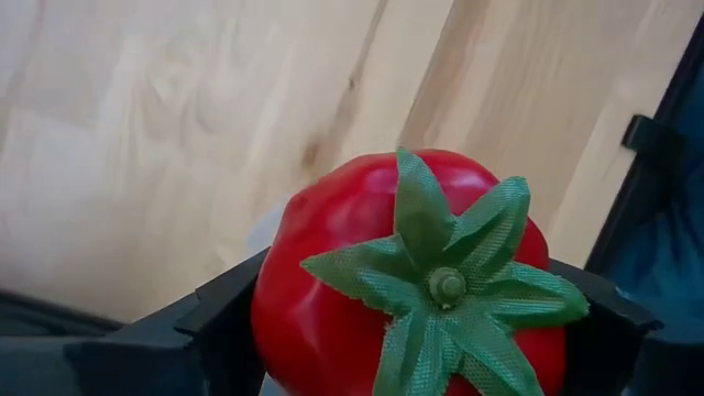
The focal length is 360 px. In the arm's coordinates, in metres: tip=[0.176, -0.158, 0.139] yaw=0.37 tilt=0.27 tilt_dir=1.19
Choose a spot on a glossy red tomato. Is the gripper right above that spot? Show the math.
Glossy red tomato: pixel (407, 276)
Spot straight below the gripper: (387, 263)
Offset right in the picture ≈ -0.008 m, ignoring height (the point only appears right of the landing spot because of the viewpoint)
Offset up in the picture ≈ 0.013 m, ignoring height (the point only appears below the landing spot because of the viewpoint)
Picture right, in the arm's axes = (cos(yaw), sin(yaw)) = (cos(0.37), sin(0.37)) = (0.932, 0.362)
Picture up, in the arm's axes = (-sin(yaw), cos(yaw)) = (-0.362, 0.932)
Move = offset right × picture right + offset up × picture up = -0.008 × (0.932, 0.362) + 0.013 × (-0.362, 0.932) = (-0.012, 0.009) m
Target = tip + move = (0.176, -0.158) + (-0.012, 0.009) = (0.164, -0.149) m
Distance to move = √((-0.012)² + 0.009²) = 0.015 m
Lined up (within 0.02 m)? 0.015 < 0.02, so yes
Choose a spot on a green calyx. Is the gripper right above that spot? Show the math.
Green calyx: pixel (446, 285)
Spot straight below the gripper: (387, 263)
Offset right in the picture ≈ -0.002 m
Offset up in the picture ≈ 0.011 m, ignoring height (the point only appears below the landing spot because of the viewpoint)
Picture right, in the arm's axes = (cos(yaw), sin(yaw)) = (cos(0.37), sin(0.37)) = (0.932, 0.362)
Picture up, in the arm's axes = (-sin(yaw), cos(yaw)) = (-0.362, 0.932)
Move = offset right × picture right + offset up × picture up = -0.002 × (0.932, 0.362) + 0.011 × (-0.362, 0.932) = (-0.006, 0.010) m
Target = tip + move = (0.176, -0.158) + (-0.006, 0.010) = (0.170, -0.148) m
Distance to move = √((-0.006)² + 0.010²) = 0.012 m
Lined up (within 0.02 m)? 0.012 < 0.02, so yes
